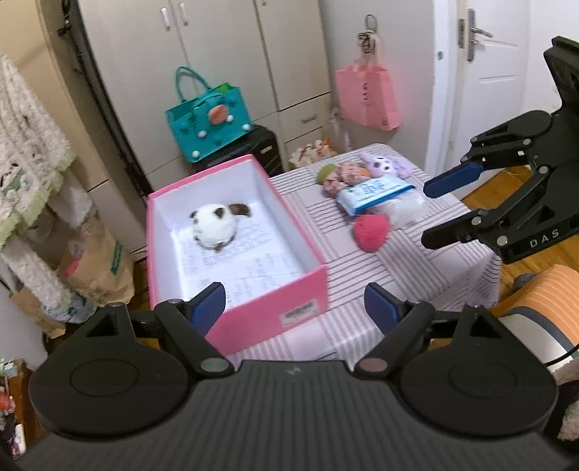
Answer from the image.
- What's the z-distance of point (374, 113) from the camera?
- 1060 millimetres
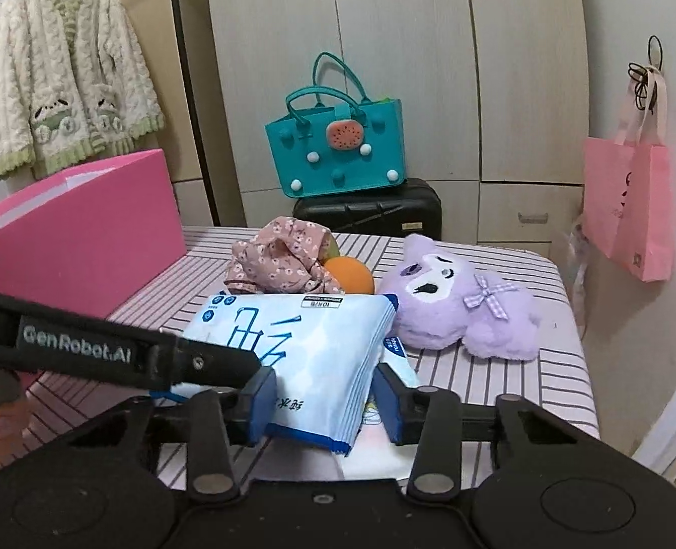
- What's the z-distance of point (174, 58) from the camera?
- 985 millimetres
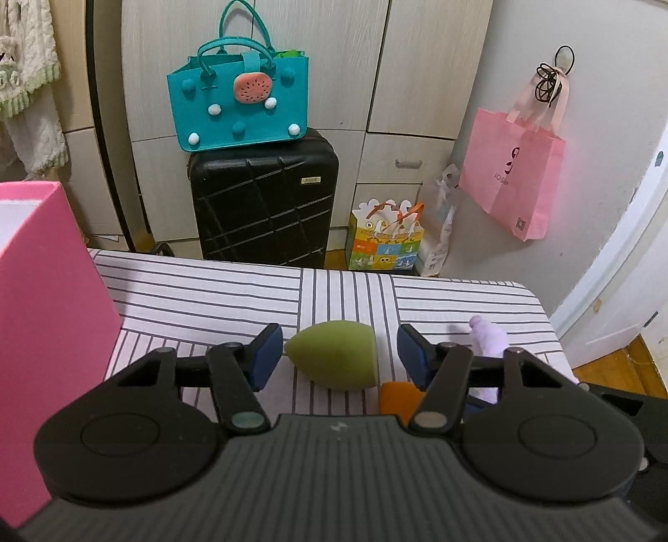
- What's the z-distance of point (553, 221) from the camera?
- 614 millimetres
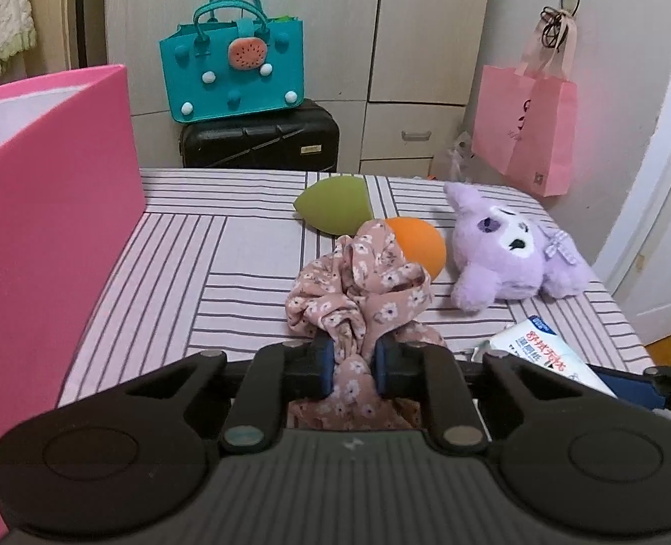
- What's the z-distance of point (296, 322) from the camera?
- 148 millimetres
